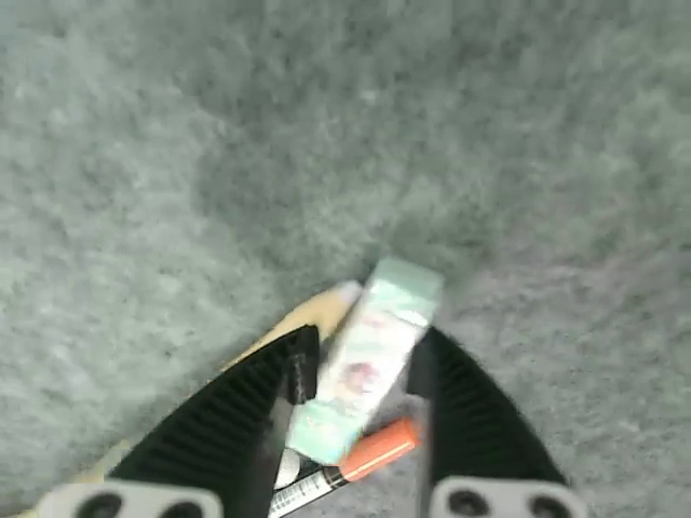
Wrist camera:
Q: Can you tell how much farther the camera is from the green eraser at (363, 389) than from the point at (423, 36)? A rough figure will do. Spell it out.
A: thirty-seven millimetres
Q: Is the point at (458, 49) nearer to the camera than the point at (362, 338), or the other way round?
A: the point at (458, 49)
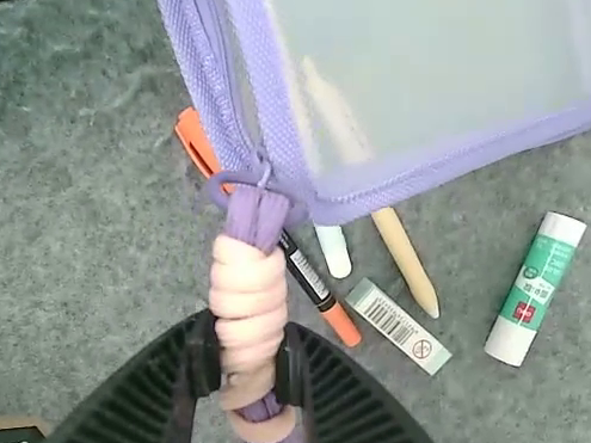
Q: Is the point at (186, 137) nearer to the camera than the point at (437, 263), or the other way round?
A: the point at (186, 137)
